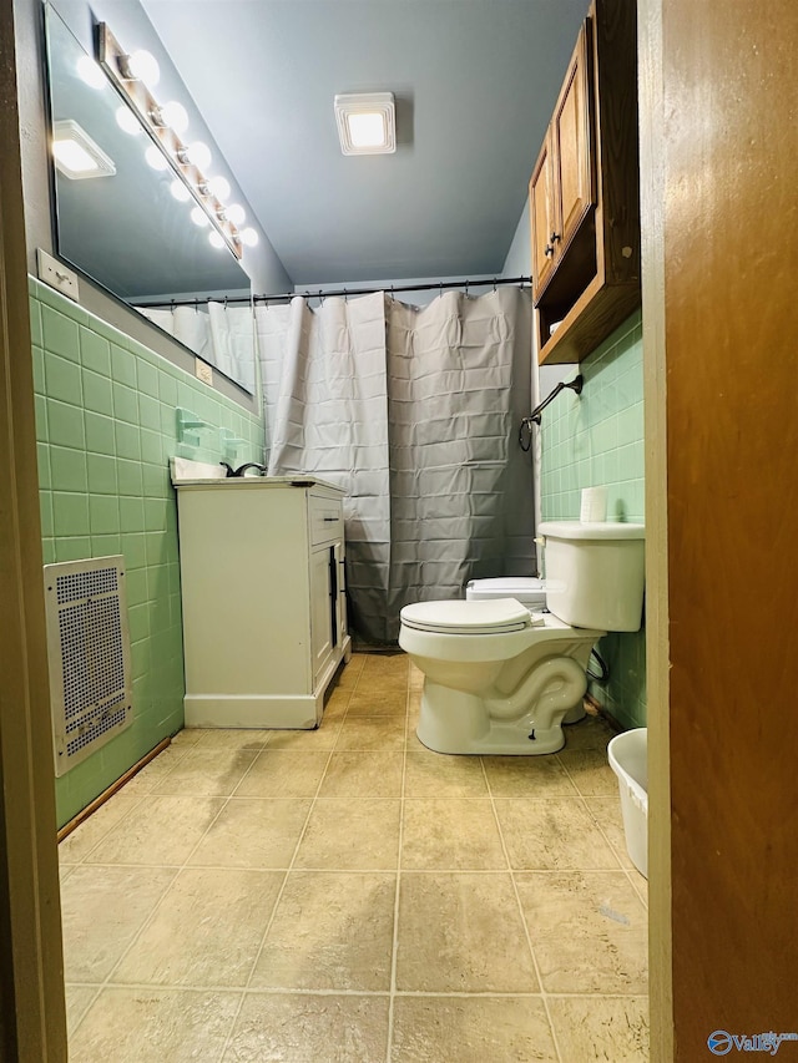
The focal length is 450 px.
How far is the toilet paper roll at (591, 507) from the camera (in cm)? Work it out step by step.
Endpoints: (593, 487), (593, 523)
Actual span ≈ 11.2 cm
Apparent span = 523 - 487 = 36 px
Depth = focal length · actual span / apparent span = 450 · 11.2 / 36 = 140.0 cm
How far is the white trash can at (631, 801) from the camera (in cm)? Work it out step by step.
Endpoints: (639, 728), (643, 878)
Actual span ≈ 29.3 cm
Apparent span = √((643 - 639)² + (878 - 728)²) = 150 px
Depth = focal length · actual span / apparent span = 450 · 29.3 / 150 = 87.9 cm
